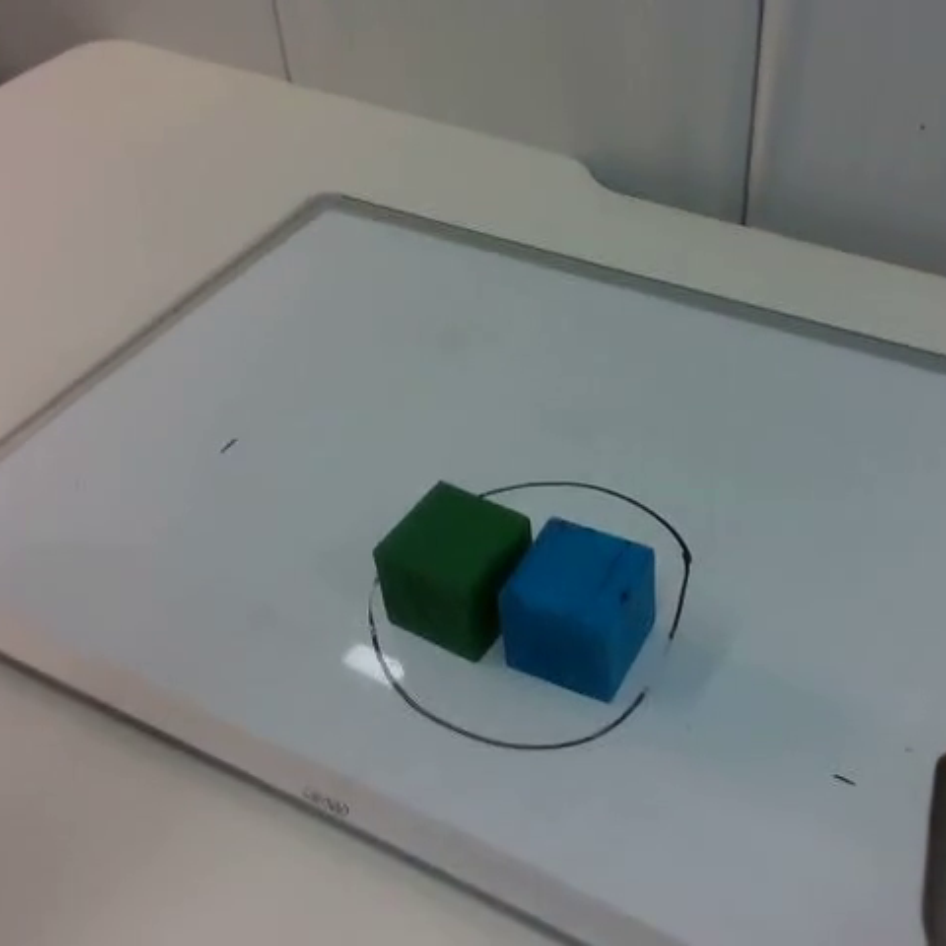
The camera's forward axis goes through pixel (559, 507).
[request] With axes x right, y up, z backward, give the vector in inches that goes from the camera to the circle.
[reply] [-1.2, -3.2, -19.9]
